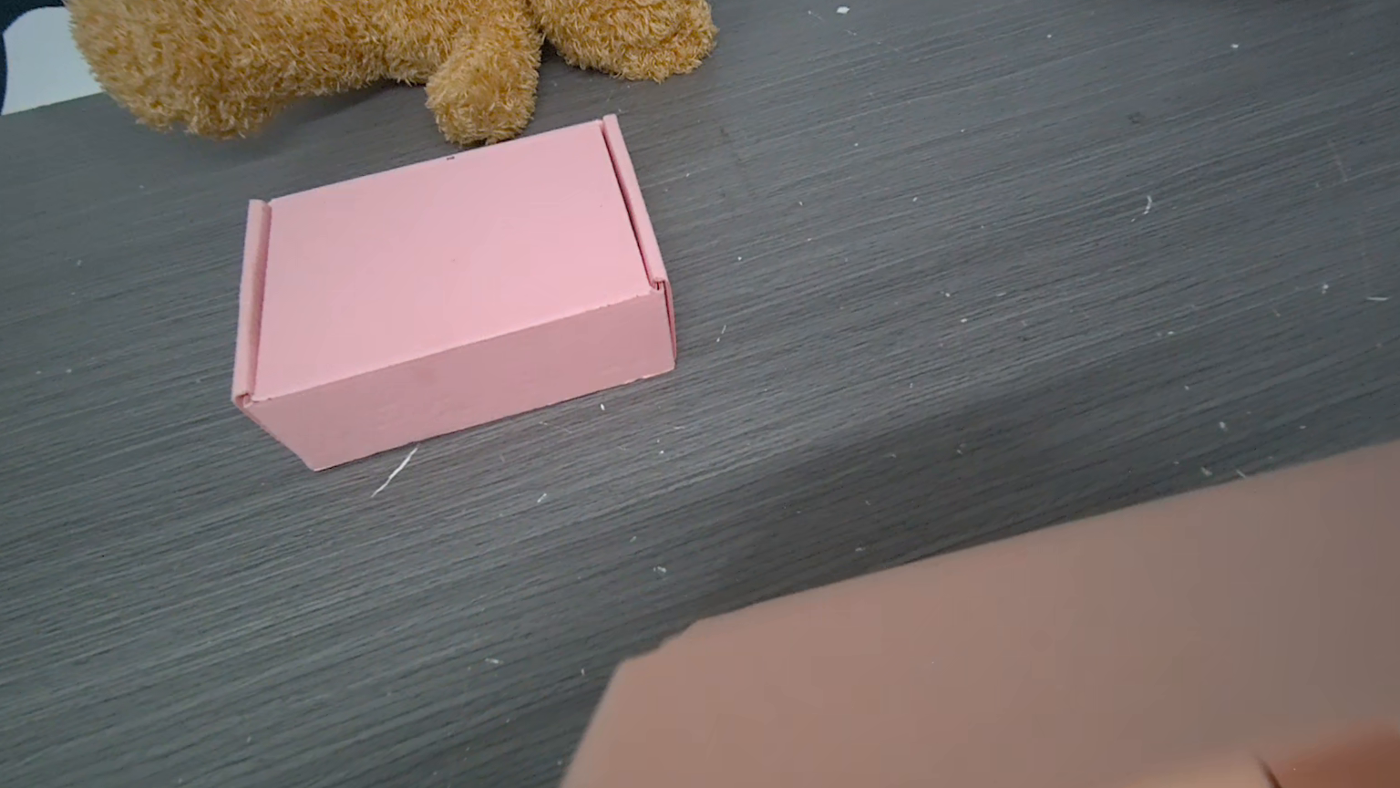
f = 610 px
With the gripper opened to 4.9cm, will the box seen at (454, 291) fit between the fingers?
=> No
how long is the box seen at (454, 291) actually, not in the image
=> 15.2cm
